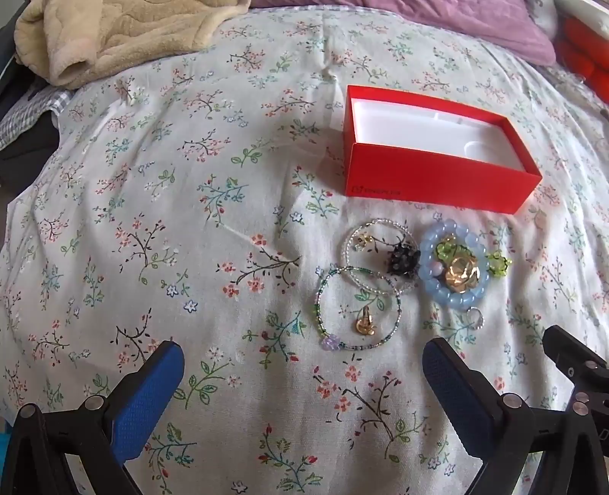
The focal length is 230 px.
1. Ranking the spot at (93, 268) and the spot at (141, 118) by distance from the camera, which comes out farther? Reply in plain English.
It would be the spot at (141, 118).
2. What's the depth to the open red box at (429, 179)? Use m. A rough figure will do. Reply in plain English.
Its depth is about 0.20 meters.
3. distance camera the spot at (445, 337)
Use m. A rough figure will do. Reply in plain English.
Depth: 0.17 meters.
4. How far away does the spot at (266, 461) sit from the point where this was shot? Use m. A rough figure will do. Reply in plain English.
That's 0.13 meters.
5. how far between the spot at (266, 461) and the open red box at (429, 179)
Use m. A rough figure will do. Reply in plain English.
It's about 0.23 meters.
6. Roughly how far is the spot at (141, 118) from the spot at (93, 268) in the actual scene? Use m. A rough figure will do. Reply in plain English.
About 0.25 meters, straight-line.
